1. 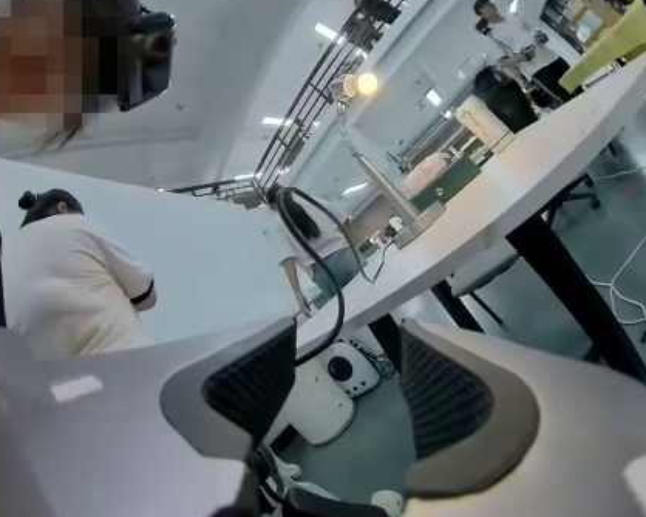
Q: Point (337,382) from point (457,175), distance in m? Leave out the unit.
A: 1.49
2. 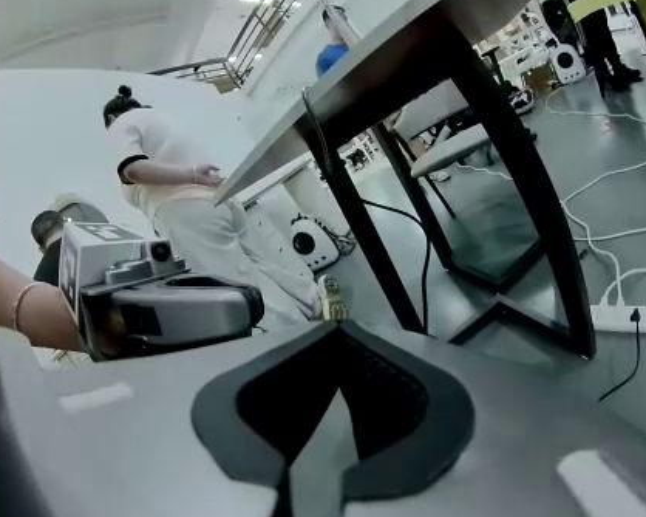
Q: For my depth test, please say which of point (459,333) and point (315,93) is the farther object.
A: point (459,333)
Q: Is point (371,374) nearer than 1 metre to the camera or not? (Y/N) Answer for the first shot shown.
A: N
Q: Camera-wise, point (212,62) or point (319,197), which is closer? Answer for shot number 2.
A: point (319,197)
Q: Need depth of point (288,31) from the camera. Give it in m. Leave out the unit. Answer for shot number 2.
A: 2.40
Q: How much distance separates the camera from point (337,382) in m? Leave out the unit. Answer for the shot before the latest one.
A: 1.54
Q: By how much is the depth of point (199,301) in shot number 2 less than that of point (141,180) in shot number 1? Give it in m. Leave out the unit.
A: 4.97
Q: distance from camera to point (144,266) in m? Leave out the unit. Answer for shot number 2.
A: 0.17
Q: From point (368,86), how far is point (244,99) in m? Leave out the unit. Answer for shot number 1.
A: 5.48
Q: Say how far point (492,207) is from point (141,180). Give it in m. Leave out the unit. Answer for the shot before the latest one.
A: 7.18
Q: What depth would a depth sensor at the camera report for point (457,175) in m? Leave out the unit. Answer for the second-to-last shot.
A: 0.53
